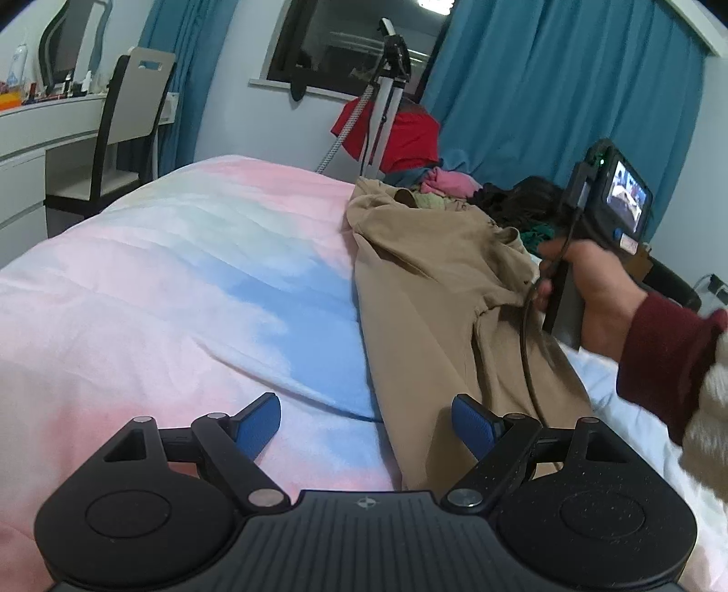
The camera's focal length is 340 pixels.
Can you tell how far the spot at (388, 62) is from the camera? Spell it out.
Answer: eighty-one centimetres
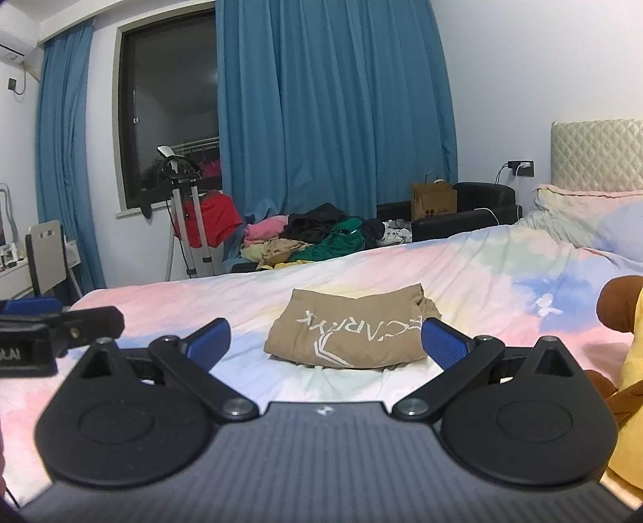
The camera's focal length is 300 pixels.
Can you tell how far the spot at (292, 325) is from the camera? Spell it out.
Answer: forty-seven centimetres
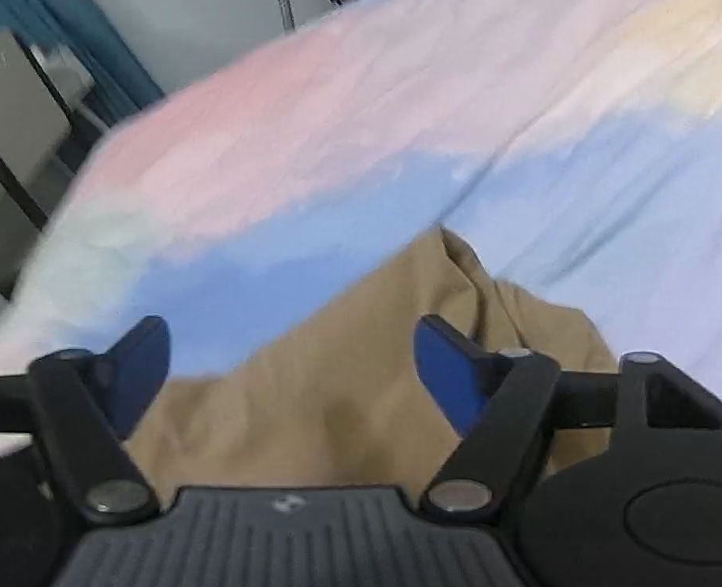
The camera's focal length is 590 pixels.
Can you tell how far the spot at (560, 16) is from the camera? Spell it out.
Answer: thirty-eight centimetres
